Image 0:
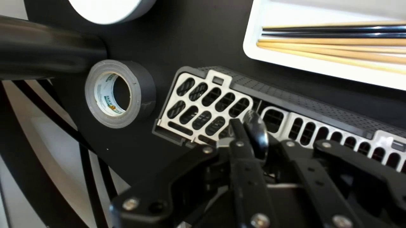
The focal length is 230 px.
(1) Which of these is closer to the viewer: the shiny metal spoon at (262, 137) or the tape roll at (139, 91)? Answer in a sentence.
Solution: Checking the shiny metal spoon at (262, 137) against the tape roll at (139, 91), the one with less depth is the shiny metal spoon.
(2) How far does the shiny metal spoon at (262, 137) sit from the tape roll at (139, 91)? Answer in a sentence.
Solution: Between the tape roll at (139, 91) and the shiny metal spoon at (262, 137), the distance is 11.3 inches.
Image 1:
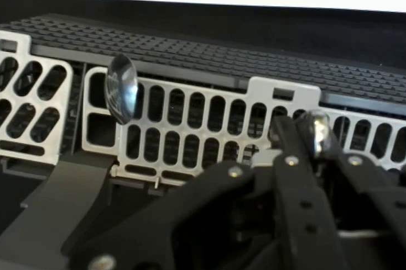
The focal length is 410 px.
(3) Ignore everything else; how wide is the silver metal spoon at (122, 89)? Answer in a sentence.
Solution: The width of the silver metal spoon at (122, 89) is 0.7 inches.
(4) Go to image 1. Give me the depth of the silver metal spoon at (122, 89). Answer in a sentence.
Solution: The distance from the camera to the silver metal spoon at (122, 89) comes out to 8.3 inches.
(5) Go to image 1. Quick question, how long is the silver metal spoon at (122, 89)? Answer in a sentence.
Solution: The physical length of the silver metal spoon at (122, 89) comes to roughly 1.5 inches.
